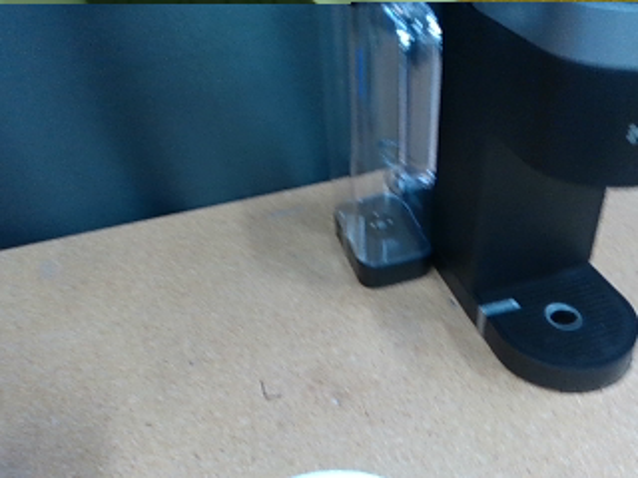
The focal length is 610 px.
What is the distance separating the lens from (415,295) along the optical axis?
590 mm

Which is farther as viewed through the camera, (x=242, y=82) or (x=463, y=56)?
(x=242, y=82)

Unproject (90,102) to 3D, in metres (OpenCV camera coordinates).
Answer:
(-0.253, -0.145, 0.654)

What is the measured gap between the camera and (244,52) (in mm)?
655

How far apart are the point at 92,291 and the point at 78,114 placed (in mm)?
191

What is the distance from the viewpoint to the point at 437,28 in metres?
0.421

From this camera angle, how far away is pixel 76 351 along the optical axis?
22.35 inches

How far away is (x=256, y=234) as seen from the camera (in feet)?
2.265

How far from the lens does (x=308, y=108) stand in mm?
713

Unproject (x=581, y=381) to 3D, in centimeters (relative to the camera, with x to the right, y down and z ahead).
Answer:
(19.6, 11.1, 47.8)

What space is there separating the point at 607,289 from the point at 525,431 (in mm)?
156

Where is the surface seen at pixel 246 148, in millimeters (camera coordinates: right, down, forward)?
(-97, -106, 720)

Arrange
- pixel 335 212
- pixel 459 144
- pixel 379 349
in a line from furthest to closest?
pixel 335 212, pixel 379 349, pixel 459 144

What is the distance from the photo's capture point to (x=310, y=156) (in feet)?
2.457

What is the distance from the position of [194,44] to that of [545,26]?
39.9cm

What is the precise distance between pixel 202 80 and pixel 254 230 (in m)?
0.173

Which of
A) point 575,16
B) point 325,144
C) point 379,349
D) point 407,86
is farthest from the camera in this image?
point 325,144

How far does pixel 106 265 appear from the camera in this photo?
66.6 centimetres

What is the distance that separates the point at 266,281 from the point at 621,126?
0.376 metres

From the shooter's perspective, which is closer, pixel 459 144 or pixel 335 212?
pixel 459 144

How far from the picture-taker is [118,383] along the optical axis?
532 millimetres

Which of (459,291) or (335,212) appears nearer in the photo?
(459,291)

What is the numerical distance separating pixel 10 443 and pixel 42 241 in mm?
282
